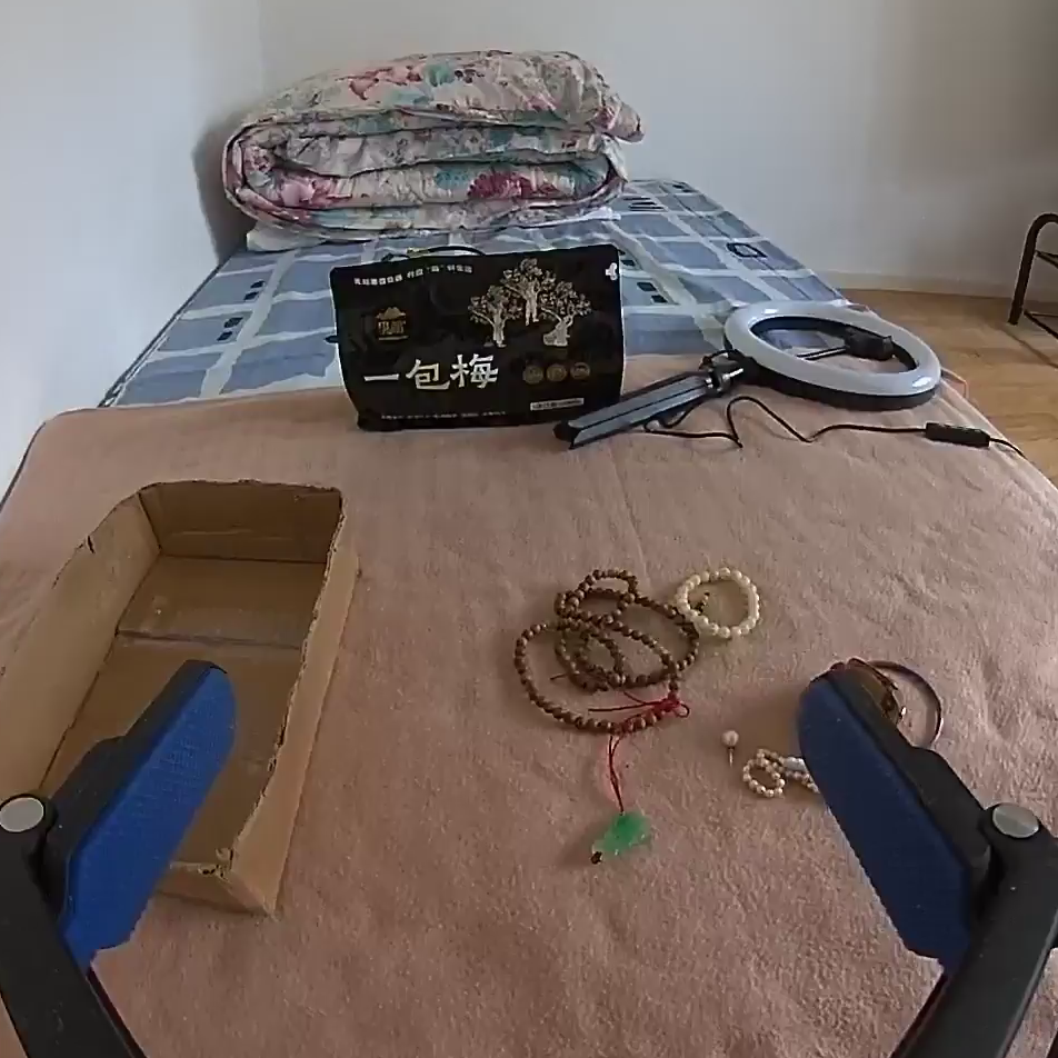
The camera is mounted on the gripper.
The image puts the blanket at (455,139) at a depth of 109.4 centimetres.
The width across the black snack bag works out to 14.6 centimetres.
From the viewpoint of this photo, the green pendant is 29.2 centimetres away.
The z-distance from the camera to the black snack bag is 55.7 centimetres.
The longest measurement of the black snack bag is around 23.7 centimetres.
